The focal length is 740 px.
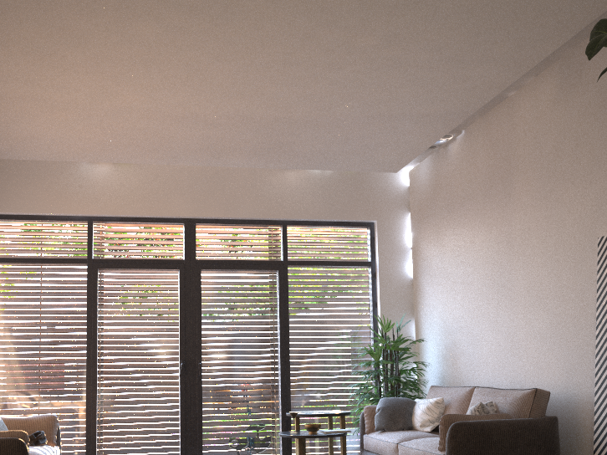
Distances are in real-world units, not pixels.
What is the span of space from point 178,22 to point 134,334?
14.4 ft

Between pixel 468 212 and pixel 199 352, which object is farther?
pixel 199 352

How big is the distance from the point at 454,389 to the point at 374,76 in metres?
3.06

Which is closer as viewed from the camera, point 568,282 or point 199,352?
point 568,282

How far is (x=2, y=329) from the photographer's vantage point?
26.6 ft

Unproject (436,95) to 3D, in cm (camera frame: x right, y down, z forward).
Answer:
(115, -113, 654)

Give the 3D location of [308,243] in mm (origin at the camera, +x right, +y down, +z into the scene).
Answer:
(66, 204, 9099)

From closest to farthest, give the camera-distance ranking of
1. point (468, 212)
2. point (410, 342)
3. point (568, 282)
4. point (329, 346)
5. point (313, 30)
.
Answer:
point (313, 30), point (568, 282), point (468, 212), point (410, 342), point (329, 346)

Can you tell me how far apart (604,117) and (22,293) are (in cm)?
619

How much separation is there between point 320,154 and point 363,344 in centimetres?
244

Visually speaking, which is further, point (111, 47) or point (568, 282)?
point (568, 282)

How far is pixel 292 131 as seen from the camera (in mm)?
7366

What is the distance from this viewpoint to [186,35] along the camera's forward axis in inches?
207

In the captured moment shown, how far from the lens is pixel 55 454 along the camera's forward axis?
6.30 m

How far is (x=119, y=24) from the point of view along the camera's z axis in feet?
16.7

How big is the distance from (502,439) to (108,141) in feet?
15.4

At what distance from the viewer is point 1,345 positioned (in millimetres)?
8074

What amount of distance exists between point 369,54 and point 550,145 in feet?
5.77

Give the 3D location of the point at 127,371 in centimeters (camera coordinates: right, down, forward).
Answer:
(-201, 165, 832)

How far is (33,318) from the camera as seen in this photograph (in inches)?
323

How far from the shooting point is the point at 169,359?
333 inches

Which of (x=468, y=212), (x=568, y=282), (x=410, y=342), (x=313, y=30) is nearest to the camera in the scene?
(x=313, y=30)

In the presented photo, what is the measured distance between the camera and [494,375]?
23.0 ft
